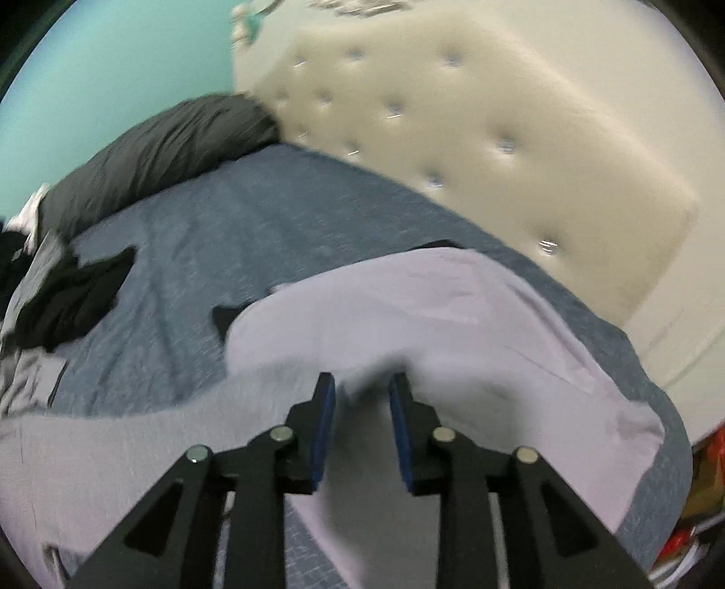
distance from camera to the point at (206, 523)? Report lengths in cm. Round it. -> ~5cm.
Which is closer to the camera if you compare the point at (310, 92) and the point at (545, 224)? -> The point at (545, 224).
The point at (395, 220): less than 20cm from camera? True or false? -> False.
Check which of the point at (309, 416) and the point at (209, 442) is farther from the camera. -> The point at (209, 442).
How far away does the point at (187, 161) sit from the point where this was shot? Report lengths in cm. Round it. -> ~49cm.
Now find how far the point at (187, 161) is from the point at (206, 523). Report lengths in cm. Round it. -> ~71cm.
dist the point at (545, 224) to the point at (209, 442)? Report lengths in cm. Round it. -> ~41cm.
